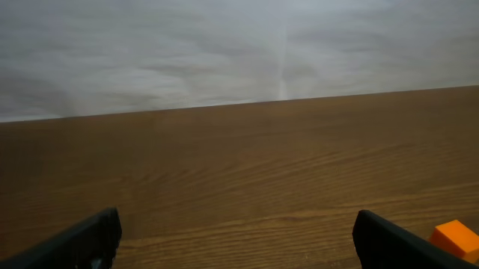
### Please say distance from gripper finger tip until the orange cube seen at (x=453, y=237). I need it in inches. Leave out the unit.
9.3

